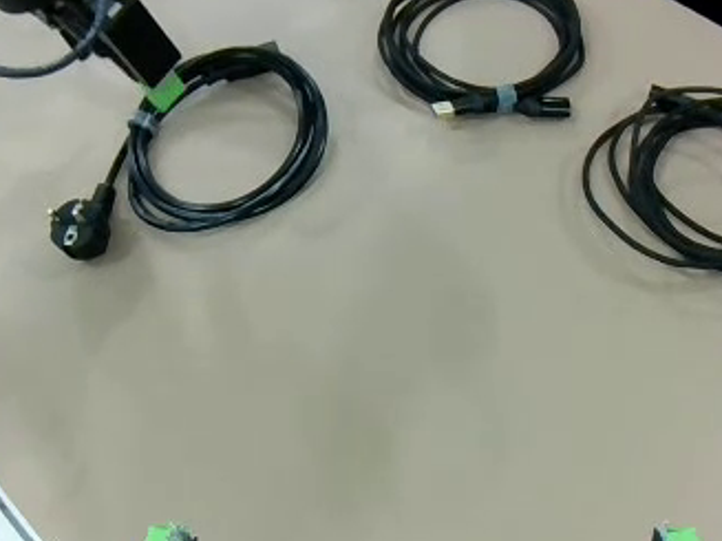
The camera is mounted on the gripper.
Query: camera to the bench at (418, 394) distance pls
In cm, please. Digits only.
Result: 45.8
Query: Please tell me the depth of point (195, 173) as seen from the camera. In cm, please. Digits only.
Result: 55.8
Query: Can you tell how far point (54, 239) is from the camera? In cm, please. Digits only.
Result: 50.7
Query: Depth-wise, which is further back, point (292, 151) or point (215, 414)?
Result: point (292, 151)
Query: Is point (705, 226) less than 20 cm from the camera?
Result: No.
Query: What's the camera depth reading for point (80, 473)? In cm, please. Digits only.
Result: 46.1
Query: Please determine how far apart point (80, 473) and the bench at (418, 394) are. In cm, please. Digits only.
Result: 21.3
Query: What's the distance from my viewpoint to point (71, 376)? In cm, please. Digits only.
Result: 49.4
